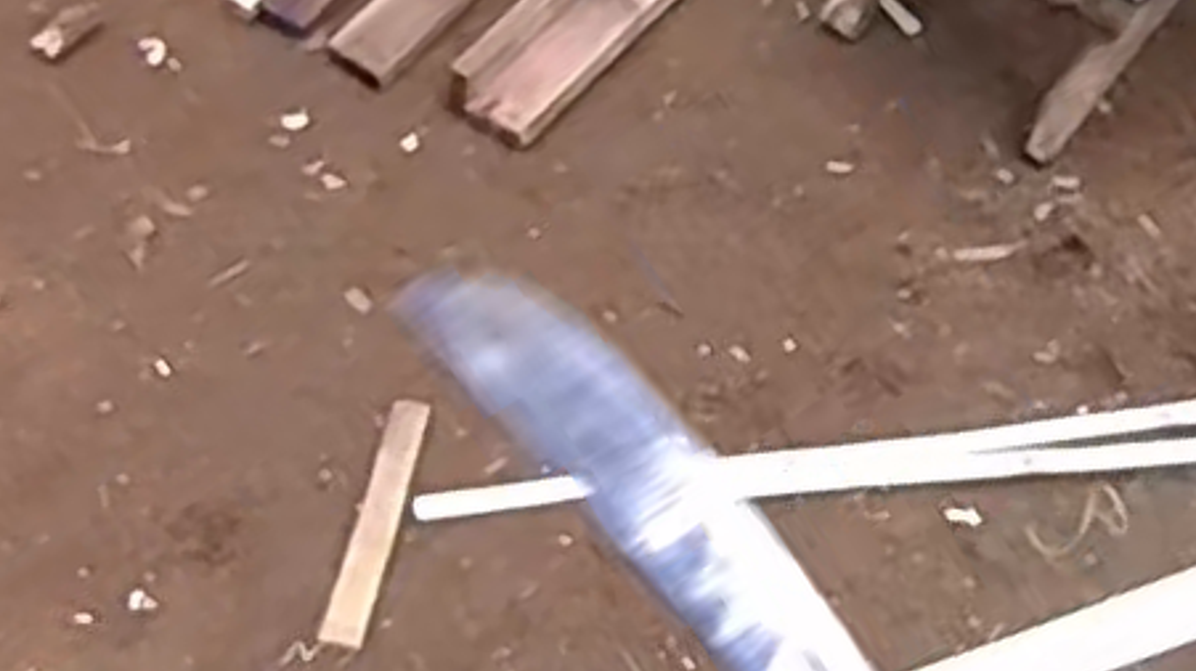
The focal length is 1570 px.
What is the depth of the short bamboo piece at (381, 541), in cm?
180.4
